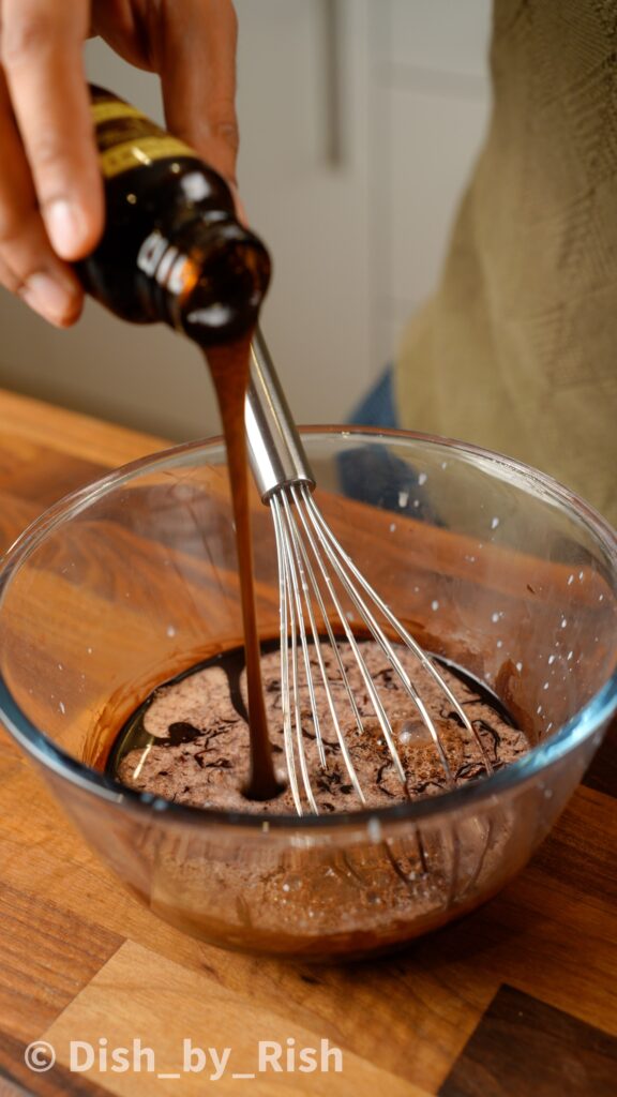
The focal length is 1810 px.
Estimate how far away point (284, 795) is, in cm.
64.7
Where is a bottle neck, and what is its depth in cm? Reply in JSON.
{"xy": [206, 276], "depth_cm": 55.6}
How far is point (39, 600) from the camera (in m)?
0.704
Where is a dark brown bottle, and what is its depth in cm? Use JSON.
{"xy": [170, 234], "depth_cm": 55.0}
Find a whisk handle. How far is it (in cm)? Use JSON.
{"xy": [271, 429], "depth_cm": 68.8}
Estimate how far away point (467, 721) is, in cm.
67.4
